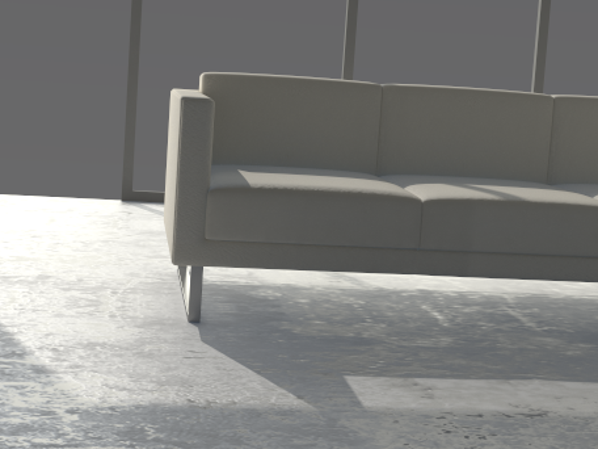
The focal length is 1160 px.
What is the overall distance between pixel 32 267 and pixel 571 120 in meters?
1.79

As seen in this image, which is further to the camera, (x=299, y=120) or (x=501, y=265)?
(x=299, y=120)

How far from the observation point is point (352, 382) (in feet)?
8.51

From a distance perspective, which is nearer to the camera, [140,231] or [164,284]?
[164,284]

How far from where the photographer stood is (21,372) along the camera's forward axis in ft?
8.19

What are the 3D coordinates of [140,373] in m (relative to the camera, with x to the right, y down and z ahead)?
(-0.34, 0.32, 2.55)

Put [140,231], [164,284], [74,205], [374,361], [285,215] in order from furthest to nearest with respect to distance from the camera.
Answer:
[74,205] > [140,231] > [164,284] > [285,215] > [374,361]

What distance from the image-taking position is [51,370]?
2.52 metres

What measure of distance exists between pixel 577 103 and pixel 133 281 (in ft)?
5.02

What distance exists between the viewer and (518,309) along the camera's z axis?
356cm

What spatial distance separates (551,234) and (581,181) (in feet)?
2.28

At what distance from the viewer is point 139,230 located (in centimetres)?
464

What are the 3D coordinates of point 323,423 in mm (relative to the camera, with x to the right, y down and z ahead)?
(47, 387, 2283)

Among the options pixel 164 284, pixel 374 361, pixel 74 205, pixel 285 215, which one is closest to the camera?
pixel 374 361

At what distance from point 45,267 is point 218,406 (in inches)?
60.4

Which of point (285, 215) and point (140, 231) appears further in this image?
point (140, 231)

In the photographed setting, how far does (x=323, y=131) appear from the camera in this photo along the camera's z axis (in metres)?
3.64

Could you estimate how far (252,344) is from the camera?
113 inches

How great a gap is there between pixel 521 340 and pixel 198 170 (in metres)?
0.97

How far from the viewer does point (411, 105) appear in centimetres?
367

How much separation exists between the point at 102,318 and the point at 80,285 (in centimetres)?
44

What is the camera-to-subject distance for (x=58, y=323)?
2.96 m

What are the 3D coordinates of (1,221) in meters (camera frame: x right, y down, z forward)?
(-1.18, -0.01, 4.64)
